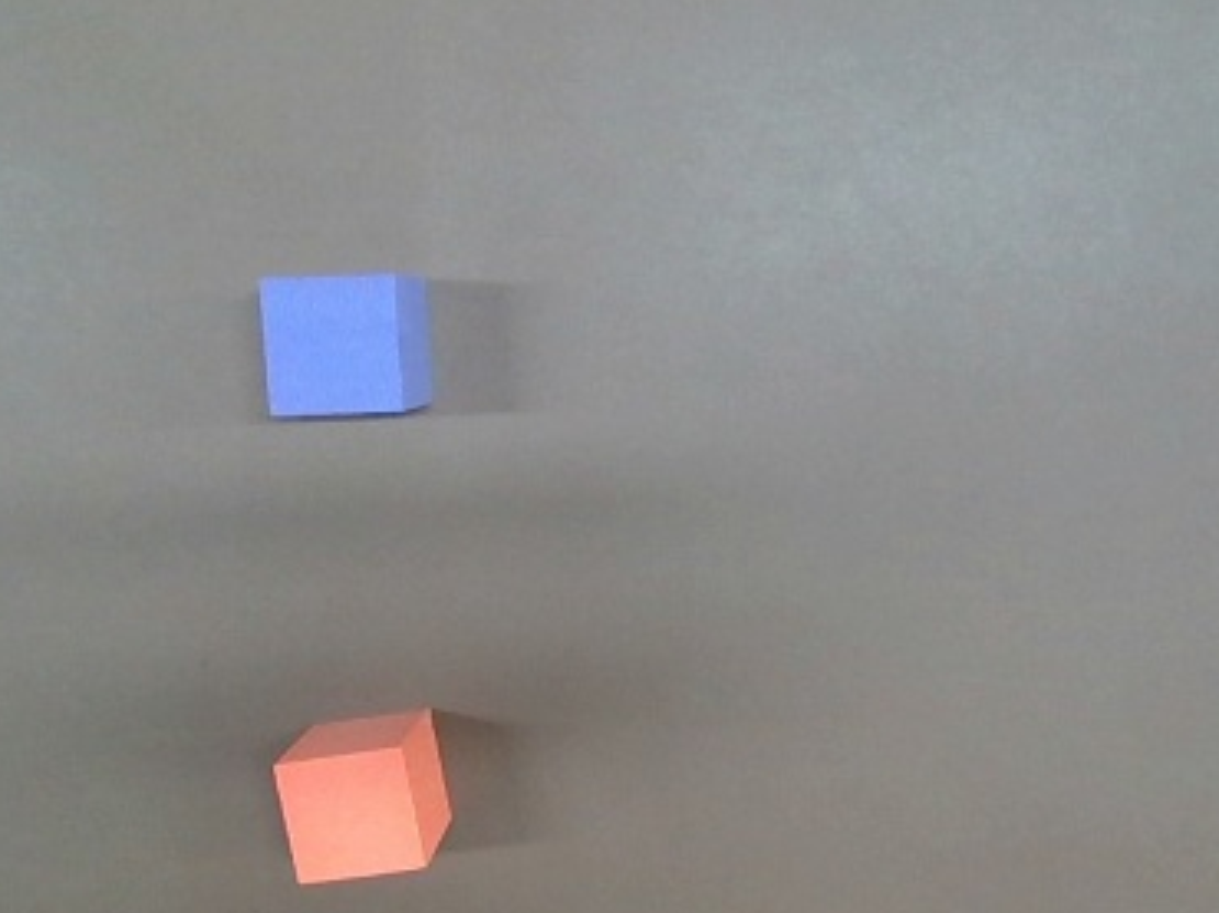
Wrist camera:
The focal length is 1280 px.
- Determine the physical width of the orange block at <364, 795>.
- 7.6 cm
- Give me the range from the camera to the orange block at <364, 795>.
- 59.1 cm
